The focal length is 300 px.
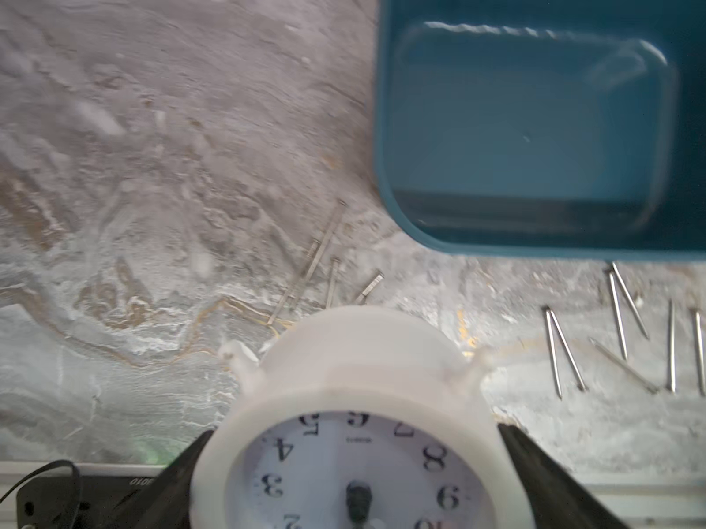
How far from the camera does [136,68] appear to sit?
0.679ft

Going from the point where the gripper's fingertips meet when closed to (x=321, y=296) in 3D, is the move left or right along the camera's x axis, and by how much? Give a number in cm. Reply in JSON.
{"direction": "left", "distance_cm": 2.6}

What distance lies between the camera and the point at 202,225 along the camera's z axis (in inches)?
8.63

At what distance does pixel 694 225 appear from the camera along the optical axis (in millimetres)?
203

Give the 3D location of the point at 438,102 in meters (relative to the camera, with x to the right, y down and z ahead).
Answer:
(0.062, -0.111, 0.216)

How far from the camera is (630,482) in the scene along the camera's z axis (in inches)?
9.87

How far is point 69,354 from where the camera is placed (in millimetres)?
225

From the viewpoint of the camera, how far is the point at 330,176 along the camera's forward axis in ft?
0.719

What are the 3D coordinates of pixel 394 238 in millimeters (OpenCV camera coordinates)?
(31, -18, 224)

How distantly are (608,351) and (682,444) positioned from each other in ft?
0.365

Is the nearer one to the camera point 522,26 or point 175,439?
point 522,26

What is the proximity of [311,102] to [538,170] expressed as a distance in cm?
17.6

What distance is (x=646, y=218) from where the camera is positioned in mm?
228

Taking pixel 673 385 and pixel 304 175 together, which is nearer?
pixel 304 175

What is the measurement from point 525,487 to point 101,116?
0.295m

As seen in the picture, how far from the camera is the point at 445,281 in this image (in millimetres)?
228

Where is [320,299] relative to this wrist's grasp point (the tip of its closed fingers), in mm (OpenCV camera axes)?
(-27, -27, 132)

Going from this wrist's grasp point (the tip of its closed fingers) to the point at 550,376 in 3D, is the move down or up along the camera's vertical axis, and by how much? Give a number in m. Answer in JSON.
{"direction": "down", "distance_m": 0.035}

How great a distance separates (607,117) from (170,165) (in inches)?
12.77

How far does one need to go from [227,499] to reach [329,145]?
19.8 centimetres

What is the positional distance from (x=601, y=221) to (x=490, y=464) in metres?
0.246

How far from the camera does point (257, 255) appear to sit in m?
0.222

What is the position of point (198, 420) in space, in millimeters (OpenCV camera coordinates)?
(-120, 114, 233)

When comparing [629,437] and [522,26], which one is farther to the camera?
[629,437]

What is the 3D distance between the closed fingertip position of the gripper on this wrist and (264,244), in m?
0.158
